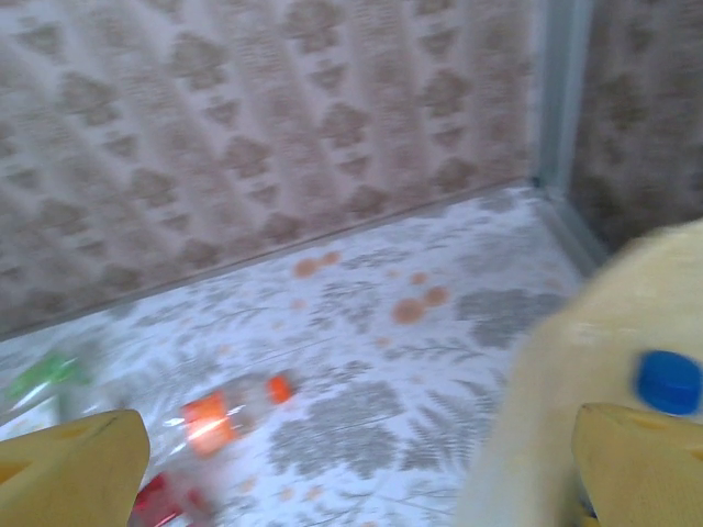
After a 180-degree roll of the camera about its lens axis, is the blue cap at pixel (668, 381) pictured to the right or left of the orange-label bottle at pixel (220, 417)? -> Left
From the camera's view, which way should the orange-label bottle at pixel (220, 417) be slid if it is meant to get closer to the blue cap at pixel (668, 381) sideways: right or left? -> Right
Which side edge, right or left, would the yellow bag at pixel (571, 373) leave the frame through if it took the shortest horizontal path out? -> Right
If a depth cutoff kept only the closer of the blue cap at pixel (668, 381) and the orange-label bottle at pixel (220, 417), would the blue cap at pixel (668, 381) be kept? -> Yes
If you faced the camera, which of your ears, left or right, would be nearer to the yellow bag at pixel (571, 373)? -> Left
A list sorted from nearest to farthest from the camera puts the blue cap at pixel (668, 381) before the orange-label bottle at pixel (220, 417). Is that order correct or wrong? -> Correct
